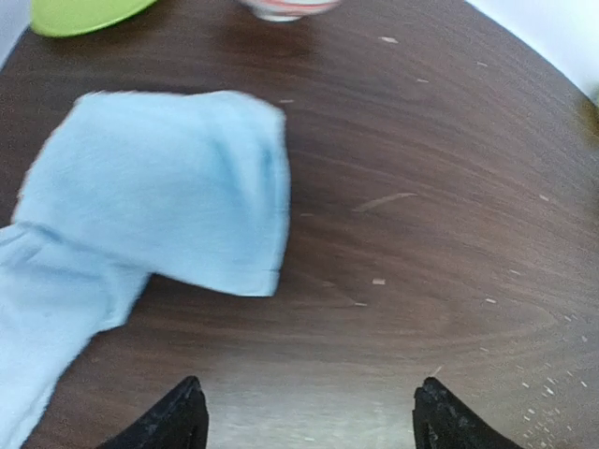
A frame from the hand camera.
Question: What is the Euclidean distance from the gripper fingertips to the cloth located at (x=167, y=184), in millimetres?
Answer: About 128 millimetres.

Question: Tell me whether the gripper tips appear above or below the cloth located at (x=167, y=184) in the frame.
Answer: Below.

